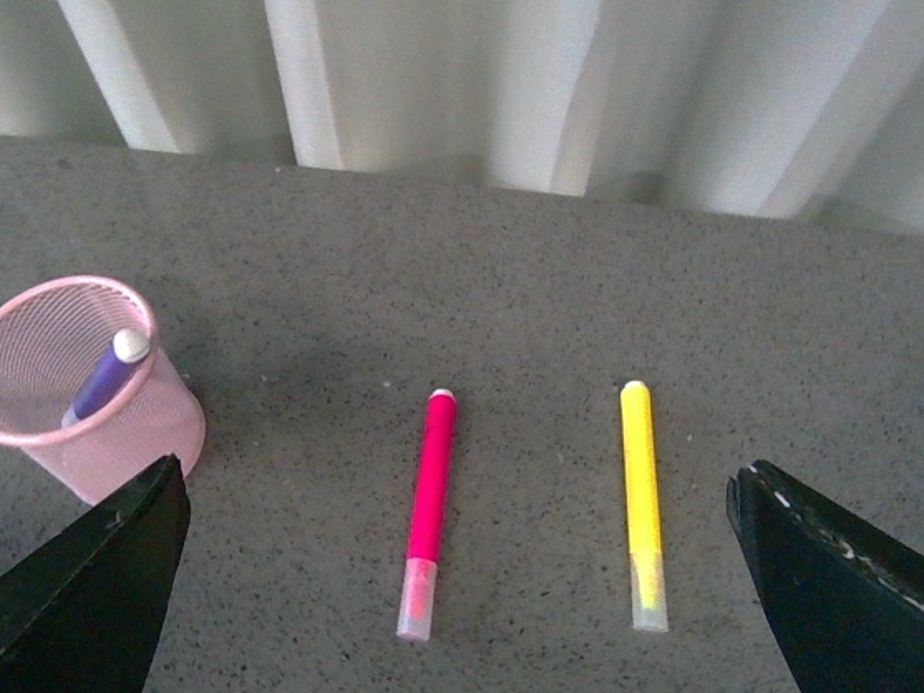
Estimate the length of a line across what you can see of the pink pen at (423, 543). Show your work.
Actual size ≈ 13.0 cm
Endpoints: (412, 638), (443, 389)
Apparent size = sqrt((443 - 412)^2 + (638 - 389)^2) = 251 px
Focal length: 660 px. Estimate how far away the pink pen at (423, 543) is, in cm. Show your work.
Depth = focal length * actual size / apparent size = 660 * 13.0 / 251 = 34.2 cm
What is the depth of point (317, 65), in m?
0.428
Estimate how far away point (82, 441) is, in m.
0.282
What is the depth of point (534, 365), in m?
0.396
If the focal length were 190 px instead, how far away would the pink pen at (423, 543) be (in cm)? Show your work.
Depth = focal length * actual size / apparent size = 190 * 13.0 / 251 = 9.8 cm
